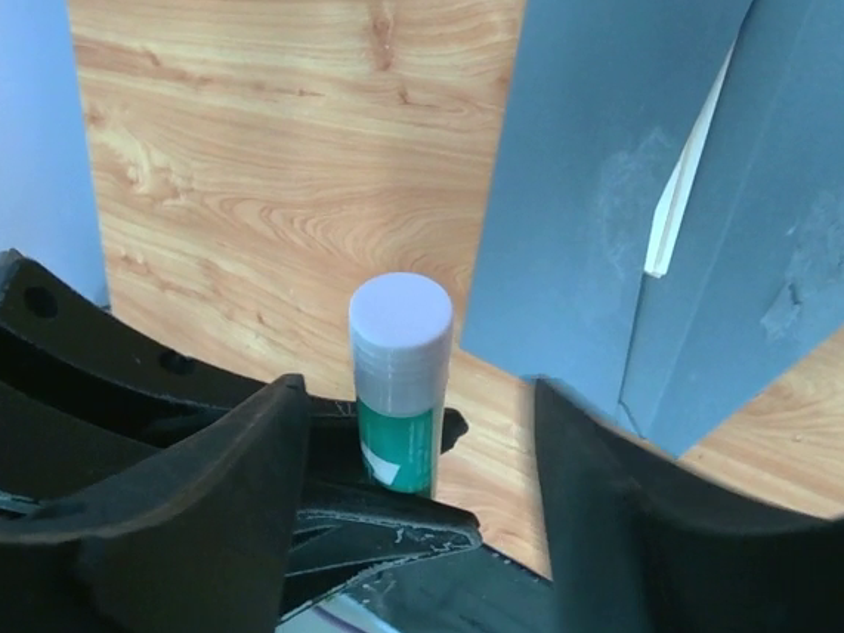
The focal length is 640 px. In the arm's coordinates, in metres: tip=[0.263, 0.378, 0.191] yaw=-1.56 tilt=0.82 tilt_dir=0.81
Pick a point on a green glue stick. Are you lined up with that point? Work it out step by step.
Green glue stick: pixel (399, 303)
Spot straight below the gripper: (649, 249)
Error right in the image ≈ 0.011 m (measured in the arm's xy plane; from this camera angle, the point appears left of the landing spot)
Error up in the image ≈ 0.027 m (measured in the arm's xy plane; from this camera angle, the point appears below the landing spot)
Image right, in the arm's axes = (cos(yaw), sin(yaw)) = (cos(-1.56), sin(-1.56)) = (0.011, -1.000)
Image up, in the arm's axes = (-sin(yaw), cos(yaw)) = (1.000, 0.011)
Move = error right × image right + error up × image up = 0.011 × (0.011, -1.000) + 0.027 × (1.000, 0.011) = (0.027, -0.011) m
Target = tip + move = (0.263, 0.378) + (0.027, -0.011) = (0.290, 0.367) m
Distance to move = √(0.027² + (-0.011)²) = 0.029 m
Lined up (within 0.02 m)? 0.029 ≥ 0.02, so no
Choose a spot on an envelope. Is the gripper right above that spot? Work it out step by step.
Envelope: pixel (643, 34)
Spot straight below the gripper: (649, 249)
Error right in the image ≈ -0.011 m
Error up in the image ≈ 0.087 m
Image right, in the arm's axes = (cos(yaw), sin(yaw)) = (cos(-1.56), sin(-1.56)) = (0.011, -1.000)
Image up, in the arm's axes = (-sin(yaw), cos(yaw)) = (1.000, 0.011)
Move = error right × image right + error up × image up = -0.011 × (0.011, -1.000) + 0.087 × (1.000, 0.011) = (0.087, 0.012) m
Target = tip + move = (0.263, 0.378) + (0.087, 0.012) = (0.350, 0.390) m
Distance to move = √(0.087² + 0.012²) = 0.088 m
Lined up (within 0.02 m)? 0.088 ≥ 0.02, so no
